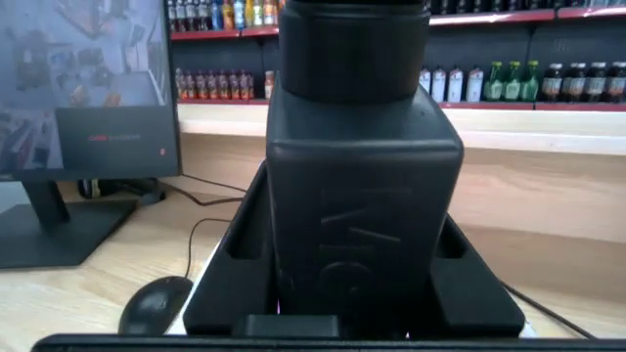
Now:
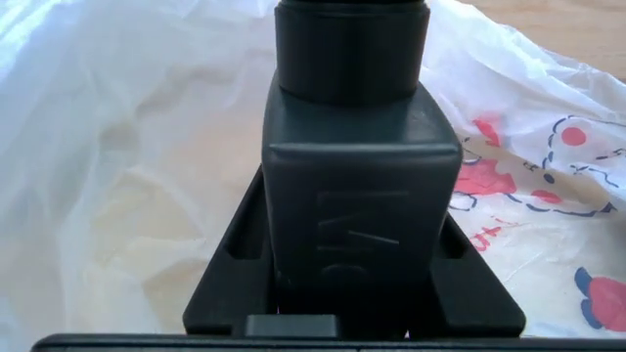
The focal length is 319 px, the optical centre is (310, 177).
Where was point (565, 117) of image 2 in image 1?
hidden
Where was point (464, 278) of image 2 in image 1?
on the gripper
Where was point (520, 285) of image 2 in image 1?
out of view
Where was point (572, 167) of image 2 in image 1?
hidden
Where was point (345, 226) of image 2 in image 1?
on the gripper
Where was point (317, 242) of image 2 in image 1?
on the gripper
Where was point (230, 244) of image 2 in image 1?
on the gripper
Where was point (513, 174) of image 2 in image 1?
hidden
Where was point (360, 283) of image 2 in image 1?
on the gripper
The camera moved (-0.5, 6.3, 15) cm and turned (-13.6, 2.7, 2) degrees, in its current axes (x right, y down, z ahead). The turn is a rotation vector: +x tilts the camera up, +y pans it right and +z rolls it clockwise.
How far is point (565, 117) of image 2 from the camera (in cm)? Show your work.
In image 1: hidden, so can't triangulate
Depth: about 17.8 cm
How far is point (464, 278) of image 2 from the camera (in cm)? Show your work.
In image 1: it moves with the camera, so can't triangulate
Depth: about 7.4 cm
